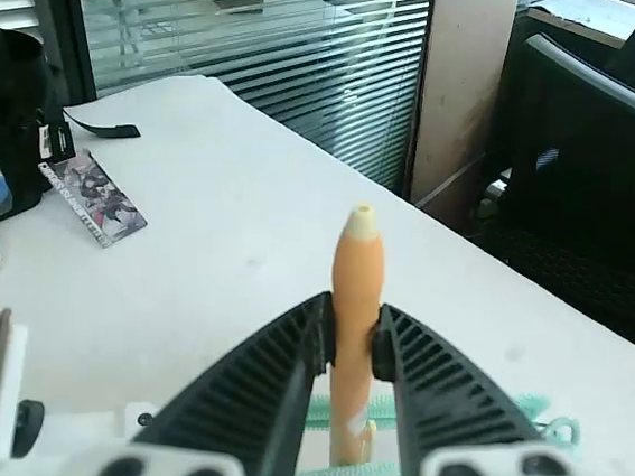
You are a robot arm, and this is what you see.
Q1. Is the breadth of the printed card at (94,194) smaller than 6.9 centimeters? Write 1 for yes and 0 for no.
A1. 1

